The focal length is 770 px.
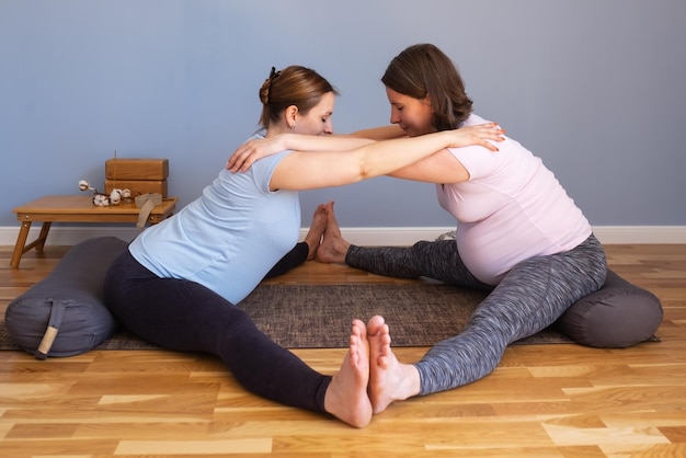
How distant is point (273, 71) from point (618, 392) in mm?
1480

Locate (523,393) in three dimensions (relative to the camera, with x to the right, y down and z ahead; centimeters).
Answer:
(52, 48, 223)

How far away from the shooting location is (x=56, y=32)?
394 cm

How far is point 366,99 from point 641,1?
155 centimetres

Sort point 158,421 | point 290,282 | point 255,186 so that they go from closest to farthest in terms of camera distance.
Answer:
point 158,421, point 255,186, point 290,282

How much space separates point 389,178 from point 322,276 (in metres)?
0.92

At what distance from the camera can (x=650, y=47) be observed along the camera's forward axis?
417 centimetres

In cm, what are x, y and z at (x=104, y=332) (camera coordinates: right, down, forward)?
(-79, 34, 256)

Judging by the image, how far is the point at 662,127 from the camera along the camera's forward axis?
4277 millimetres

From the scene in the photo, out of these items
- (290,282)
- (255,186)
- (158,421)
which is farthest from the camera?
(290,282)

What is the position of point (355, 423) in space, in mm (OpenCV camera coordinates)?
(32, 495, 1970)

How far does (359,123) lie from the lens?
13.6 feet

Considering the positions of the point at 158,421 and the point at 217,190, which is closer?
the point at 158,421

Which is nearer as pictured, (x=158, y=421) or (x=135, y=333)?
(x=158, y=421)

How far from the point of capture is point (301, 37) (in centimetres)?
403

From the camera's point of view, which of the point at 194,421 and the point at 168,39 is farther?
the point at 168,39

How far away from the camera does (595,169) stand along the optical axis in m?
4.29

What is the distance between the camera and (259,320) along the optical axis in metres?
2.85

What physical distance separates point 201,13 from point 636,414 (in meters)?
2.90

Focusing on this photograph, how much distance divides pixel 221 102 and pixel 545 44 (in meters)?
1.74

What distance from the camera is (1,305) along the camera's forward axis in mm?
3053

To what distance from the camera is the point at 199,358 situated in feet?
8.14

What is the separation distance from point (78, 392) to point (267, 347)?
0.56m
